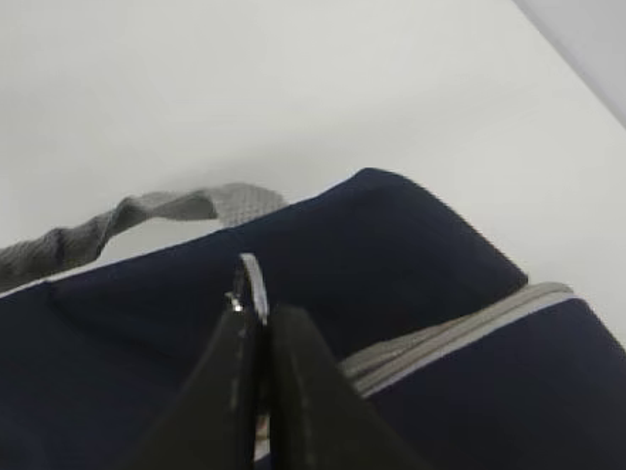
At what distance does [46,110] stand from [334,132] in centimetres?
18.6

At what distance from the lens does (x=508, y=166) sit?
0.443m

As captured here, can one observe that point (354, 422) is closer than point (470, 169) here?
Yes

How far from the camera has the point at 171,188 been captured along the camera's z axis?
41.7 cm

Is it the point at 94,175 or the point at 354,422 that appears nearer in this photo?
the point at 354,422

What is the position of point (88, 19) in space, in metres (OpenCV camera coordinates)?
(-0.158, -0.152, 0.478)

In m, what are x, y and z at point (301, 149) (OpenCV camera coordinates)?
(-0.007, -0.054, 0.440)

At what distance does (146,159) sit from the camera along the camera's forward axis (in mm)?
425

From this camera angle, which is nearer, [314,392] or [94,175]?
[314,392]

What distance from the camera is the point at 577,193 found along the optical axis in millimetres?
436

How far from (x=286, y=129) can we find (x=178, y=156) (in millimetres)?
72

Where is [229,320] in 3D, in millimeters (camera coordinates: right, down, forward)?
(-13, 14, 111)

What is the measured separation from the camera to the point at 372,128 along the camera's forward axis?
451 mm

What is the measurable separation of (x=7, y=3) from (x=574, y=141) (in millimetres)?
397

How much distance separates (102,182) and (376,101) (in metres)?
0.185

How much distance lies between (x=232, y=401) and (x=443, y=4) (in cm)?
47.5

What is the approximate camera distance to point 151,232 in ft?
1.339

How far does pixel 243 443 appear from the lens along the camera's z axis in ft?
0.261

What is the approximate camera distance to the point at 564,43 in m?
0.486

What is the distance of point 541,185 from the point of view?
17.23 inches

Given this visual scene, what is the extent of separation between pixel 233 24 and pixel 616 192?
0.274 metres
